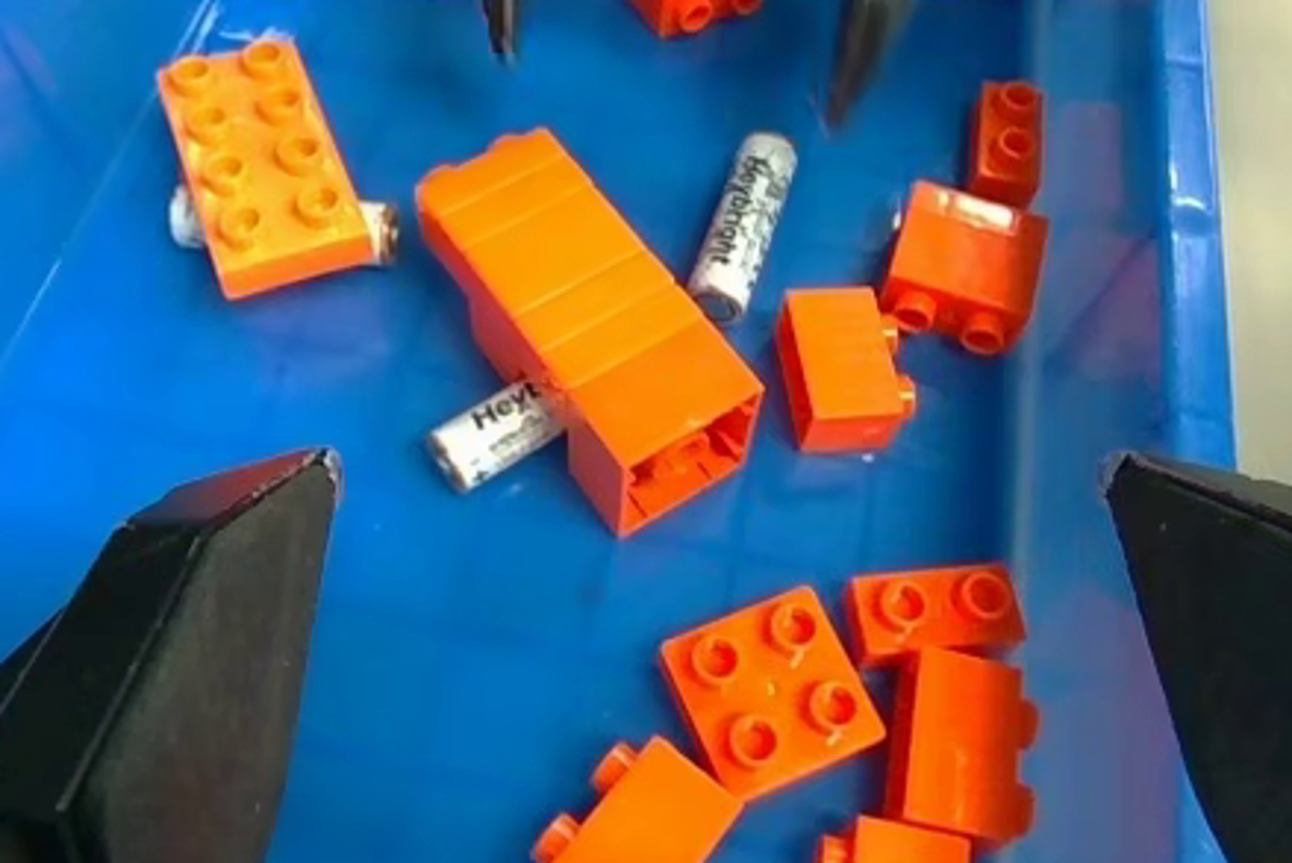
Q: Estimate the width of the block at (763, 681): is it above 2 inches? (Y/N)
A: N.
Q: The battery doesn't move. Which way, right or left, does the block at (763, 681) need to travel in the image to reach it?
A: Left.
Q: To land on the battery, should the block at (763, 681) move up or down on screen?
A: Up.
